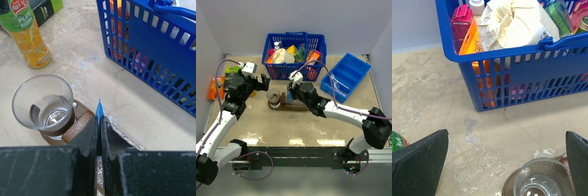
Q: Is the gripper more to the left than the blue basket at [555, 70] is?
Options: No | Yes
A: Yes
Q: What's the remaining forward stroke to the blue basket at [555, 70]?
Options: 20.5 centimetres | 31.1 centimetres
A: 20.5 centimetres
